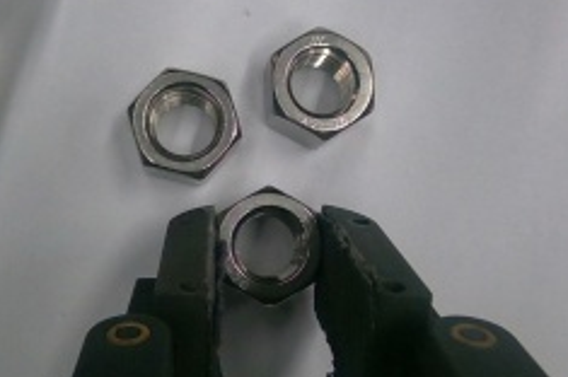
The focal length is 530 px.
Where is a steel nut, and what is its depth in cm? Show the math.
Location: (269, 288)
Endpoints: (270, 189), (270, 303)
Apparent size = 303 − 189 = 114 px
Physical size ≈ 1.9 cm
Depth = focal length × physical size ÷ apparent size = 530 × 1.9 ÷ 114 = 8.8 cm
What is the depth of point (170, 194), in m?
0.115
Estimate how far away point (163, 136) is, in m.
0.115
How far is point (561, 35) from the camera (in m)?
0.123
